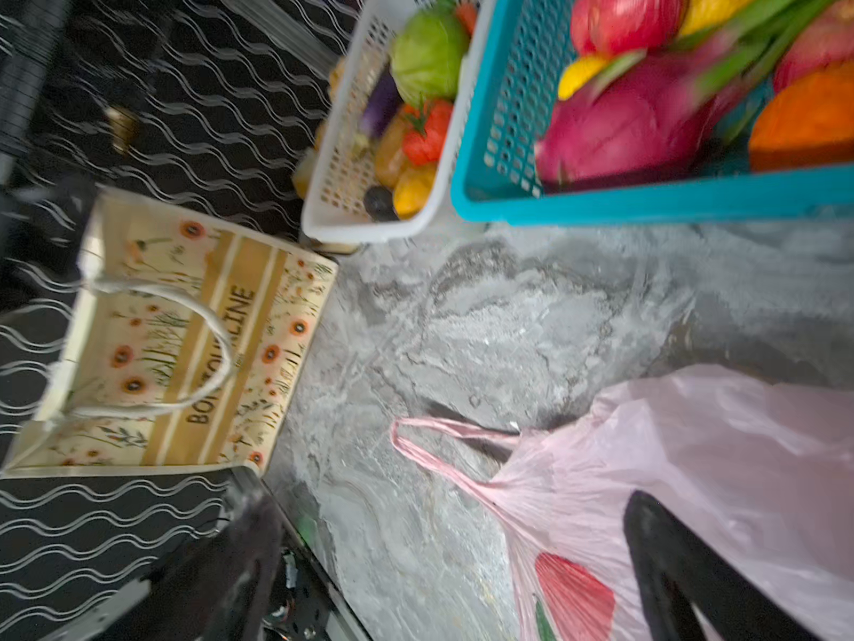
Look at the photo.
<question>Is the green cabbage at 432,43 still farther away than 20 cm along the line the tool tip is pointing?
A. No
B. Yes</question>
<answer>B. Yes</answer>
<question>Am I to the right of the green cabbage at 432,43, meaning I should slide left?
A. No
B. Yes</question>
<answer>B. Yes</answer>
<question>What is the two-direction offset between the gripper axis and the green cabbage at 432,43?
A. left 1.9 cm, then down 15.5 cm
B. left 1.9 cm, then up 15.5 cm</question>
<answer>B. left 1.9 cm, then up 15.5 cm</answer>
